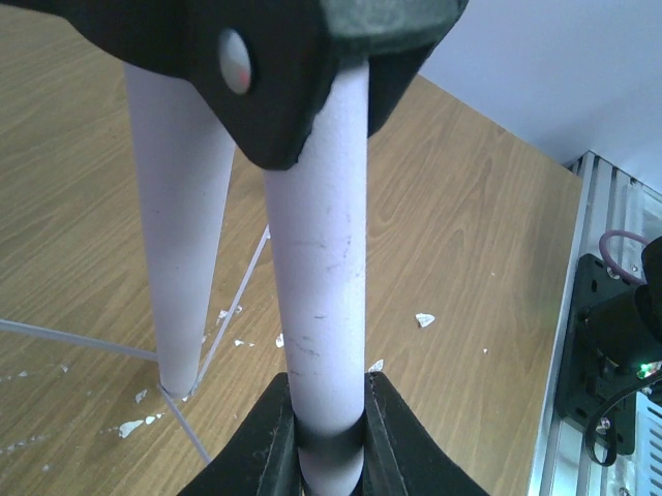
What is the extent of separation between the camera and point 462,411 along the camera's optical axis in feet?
1.03

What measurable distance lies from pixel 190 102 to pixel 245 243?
0.27 m

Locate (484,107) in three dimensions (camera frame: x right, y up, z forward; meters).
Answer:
(0.224, 0.209, 0.583)

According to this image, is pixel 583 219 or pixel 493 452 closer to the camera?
pixel 493 452

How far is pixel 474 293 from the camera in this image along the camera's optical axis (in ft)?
1.24

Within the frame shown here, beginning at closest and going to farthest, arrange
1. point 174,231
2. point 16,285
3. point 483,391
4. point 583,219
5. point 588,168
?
1. point 174,231
2. point 16,285
3. point 483,391
4. point 583,219
5. point 588,168

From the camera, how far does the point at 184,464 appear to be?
242 mm

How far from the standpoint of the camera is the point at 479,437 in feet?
1.01

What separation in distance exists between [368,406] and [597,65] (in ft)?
1.93

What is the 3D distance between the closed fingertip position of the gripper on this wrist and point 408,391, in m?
0.23

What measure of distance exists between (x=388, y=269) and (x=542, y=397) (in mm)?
170

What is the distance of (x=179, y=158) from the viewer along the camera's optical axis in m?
0.08

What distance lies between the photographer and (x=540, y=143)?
0.59 m

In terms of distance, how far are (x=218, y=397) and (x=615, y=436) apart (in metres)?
0.32

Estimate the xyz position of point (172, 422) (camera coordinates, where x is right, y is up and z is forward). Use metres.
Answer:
(-0.098, -0.106, 0.251)

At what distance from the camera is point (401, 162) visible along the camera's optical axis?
440 millimetres

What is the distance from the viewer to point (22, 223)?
28.5cm

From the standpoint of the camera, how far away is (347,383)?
0.07 m

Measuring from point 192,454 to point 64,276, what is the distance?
0.485 feet

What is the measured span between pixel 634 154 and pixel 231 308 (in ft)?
1.90

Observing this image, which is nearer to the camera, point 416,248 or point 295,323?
point 295,323

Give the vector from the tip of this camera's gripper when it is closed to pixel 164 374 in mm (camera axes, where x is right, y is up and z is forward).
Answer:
(-84, -28, 109)

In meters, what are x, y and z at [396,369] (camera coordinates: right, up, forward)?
(0.052, -0.091, 0.315)

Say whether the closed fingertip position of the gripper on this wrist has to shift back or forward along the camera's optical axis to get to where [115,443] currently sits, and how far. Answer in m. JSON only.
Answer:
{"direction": "forward", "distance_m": 0.141}

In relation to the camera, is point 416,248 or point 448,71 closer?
point 416,248

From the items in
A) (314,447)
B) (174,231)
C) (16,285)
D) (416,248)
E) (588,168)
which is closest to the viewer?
(314,447)

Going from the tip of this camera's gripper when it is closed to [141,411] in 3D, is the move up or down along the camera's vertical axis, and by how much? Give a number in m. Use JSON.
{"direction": "down", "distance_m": 0.064}
